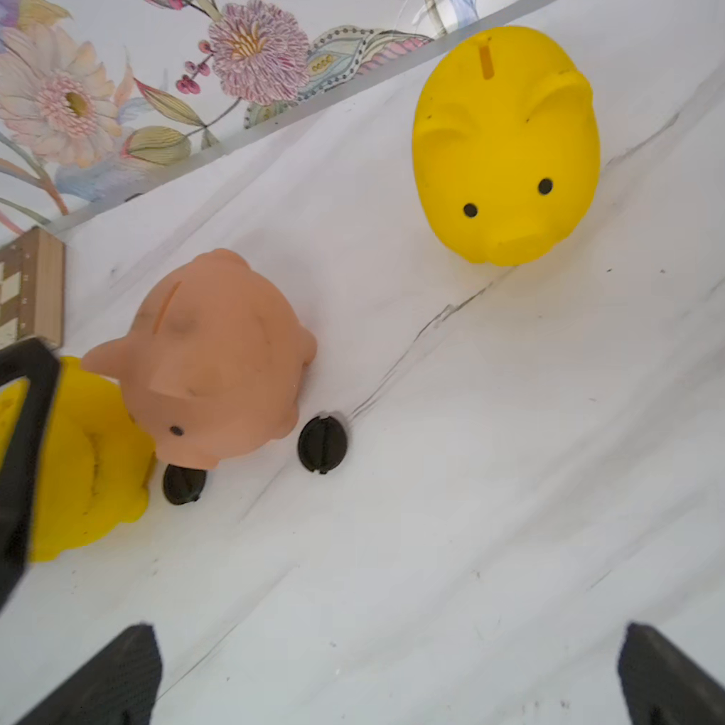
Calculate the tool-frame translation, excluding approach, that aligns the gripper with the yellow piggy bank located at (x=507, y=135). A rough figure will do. Shift 6 centimetres right and 9 centimetres up.
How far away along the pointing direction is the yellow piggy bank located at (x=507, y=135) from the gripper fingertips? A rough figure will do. 19 centimetres or so.
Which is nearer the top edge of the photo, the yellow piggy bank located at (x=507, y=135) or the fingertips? The yellow piggy bank located at (x=507, y=135) is nearer the top of the photo than the fingertips.
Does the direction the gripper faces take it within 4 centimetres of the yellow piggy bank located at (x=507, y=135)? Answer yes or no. no
